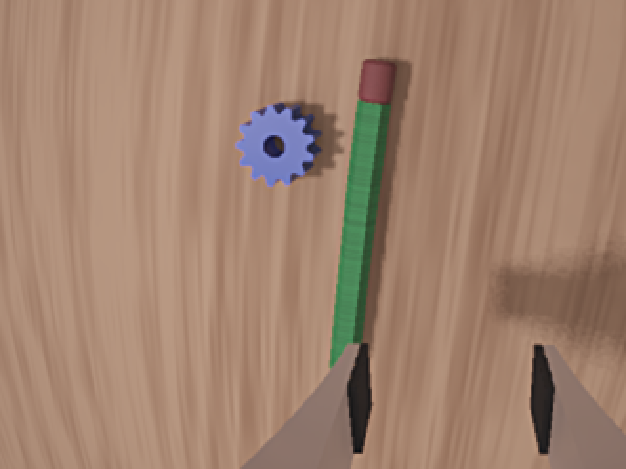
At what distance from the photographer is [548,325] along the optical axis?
0.580 feet

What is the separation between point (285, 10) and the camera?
0.540ft

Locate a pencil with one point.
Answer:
(361, 203)

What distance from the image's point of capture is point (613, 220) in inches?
6.37

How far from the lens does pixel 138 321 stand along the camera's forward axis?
210 mm

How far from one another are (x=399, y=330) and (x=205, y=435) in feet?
0.299

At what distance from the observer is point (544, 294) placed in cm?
17.4

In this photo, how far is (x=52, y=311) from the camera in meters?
0.218

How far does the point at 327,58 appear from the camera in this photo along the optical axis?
6.55 inches

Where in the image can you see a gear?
(268, 149)

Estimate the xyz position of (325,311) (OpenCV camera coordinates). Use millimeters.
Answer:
(4, 25, 192)

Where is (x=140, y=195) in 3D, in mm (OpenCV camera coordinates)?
(-58, -13, 193)

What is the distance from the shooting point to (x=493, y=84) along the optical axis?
15.8cm
